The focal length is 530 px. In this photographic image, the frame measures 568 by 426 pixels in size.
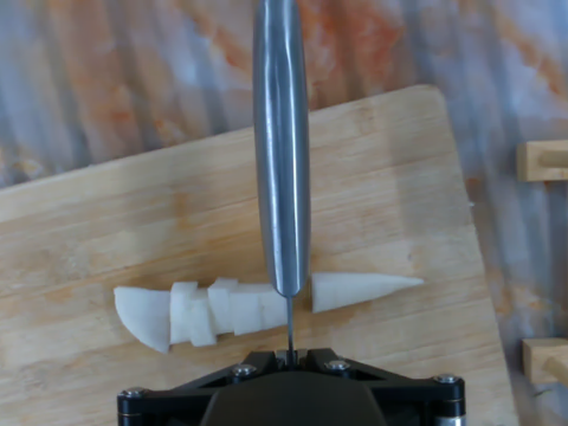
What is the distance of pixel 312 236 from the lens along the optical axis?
0.962 feet

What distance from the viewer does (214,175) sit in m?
0.294

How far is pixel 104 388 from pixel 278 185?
0.662 ft

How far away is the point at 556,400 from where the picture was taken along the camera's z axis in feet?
1.021

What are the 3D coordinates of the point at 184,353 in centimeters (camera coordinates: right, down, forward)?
(-5.6, 7.9, 30.1)

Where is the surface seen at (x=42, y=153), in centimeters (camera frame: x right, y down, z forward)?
(-14.0, -3.5, 31.4)

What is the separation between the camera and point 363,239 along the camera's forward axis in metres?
0.293

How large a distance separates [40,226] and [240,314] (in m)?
0.123

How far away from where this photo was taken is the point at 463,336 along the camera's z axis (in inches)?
11.59

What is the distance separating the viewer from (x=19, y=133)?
31.4cm

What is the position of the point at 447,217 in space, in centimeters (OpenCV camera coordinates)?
(8.9, 0.2, 29.0)

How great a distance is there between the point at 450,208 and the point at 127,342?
0.194 m

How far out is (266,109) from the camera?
0.163 metres

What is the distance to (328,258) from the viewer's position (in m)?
0.294

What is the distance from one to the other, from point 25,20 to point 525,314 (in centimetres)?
33.3

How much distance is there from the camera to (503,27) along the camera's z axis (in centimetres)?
29.8

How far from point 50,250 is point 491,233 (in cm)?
25.0

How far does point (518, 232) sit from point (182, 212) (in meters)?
0.192
